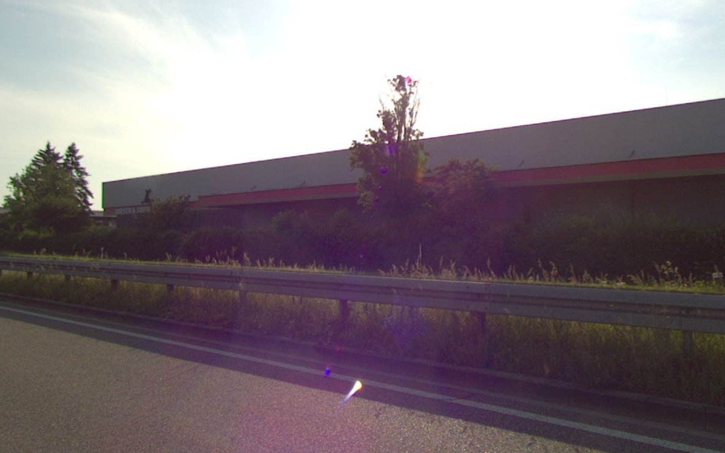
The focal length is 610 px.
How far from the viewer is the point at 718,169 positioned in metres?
29.6

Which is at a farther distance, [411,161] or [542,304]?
[411,161]

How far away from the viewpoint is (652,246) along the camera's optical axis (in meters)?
26.3

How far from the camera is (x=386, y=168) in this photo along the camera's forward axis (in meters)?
37.9

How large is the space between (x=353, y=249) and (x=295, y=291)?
29252mm

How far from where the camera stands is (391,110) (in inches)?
1421

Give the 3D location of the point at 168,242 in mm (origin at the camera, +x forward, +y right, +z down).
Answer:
(52043, -16659, 1367)

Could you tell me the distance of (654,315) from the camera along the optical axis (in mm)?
5172

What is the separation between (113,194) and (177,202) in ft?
90.6

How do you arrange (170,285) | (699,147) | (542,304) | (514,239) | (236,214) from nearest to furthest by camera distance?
(542,304), (170,285), (514,239), (699,147), (236,214)

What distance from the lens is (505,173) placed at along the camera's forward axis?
122 feet

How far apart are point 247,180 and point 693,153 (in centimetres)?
4128

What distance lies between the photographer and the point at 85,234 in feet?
209

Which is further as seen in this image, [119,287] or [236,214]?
[236,214]

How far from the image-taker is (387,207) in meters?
36.6

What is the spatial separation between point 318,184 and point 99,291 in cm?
4261

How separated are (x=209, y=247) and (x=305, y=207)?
10.9 meters

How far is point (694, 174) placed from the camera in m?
30.2

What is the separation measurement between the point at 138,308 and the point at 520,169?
2987cm

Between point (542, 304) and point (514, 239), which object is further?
point (514, 239)

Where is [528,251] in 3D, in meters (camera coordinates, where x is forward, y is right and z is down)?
(29.75, 8.13, 1.17)

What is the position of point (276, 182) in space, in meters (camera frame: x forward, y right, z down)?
(57.50, -8.18, -4.06)

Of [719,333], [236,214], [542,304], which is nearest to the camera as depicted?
[719,333]
